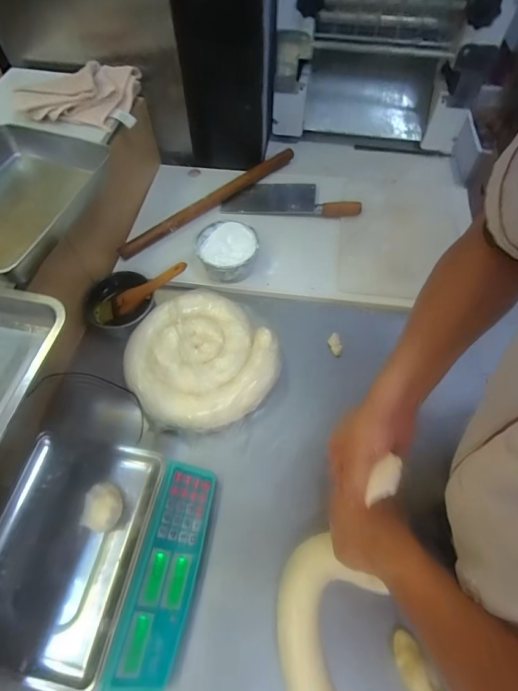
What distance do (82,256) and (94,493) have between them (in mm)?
474

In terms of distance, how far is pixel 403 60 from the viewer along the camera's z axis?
88.4 cm

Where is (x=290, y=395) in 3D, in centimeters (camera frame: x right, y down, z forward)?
(6.1, 9.7, 74.2)

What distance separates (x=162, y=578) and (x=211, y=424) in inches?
9.03

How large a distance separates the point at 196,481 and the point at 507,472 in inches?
17.08

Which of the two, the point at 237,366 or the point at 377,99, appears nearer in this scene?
the point at 237,366

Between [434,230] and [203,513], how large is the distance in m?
0.769

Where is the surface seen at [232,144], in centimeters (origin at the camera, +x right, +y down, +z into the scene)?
(-7.8, -59.8, 110.2)

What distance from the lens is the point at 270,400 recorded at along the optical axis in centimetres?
73.7

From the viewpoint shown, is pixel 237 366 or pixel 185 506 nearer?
pixel 185 506

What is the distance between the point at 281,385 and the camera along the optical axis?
2.439ft

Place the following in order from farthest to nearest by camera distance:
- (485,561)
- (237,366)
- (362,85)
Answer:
(362,85), (237,366), (485,561)

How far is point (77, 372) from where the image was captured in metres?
0.720

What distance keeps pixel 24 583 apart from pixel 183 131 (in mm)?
1005

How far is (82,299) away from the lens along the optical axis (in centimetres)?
75.5

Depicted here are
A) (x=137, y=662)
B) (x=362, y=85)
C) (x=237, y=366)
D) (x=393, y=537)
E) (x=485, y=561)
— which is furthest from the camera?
(x=362, y=85)

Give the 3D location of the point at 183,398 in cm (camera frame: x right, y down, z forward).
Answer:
(-13.1, 9.1, 65.9)

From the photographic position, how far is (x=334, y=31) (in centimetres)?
82.4

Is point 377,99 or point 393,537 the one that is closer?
point 393,537

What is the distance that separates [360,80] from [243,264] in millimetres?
612

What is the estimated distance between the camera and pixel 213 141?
1.085 m

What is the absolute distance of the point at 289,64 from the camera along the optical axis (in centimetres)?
95.7

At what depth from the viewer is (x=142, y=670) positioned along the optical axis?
49.8 centimetres
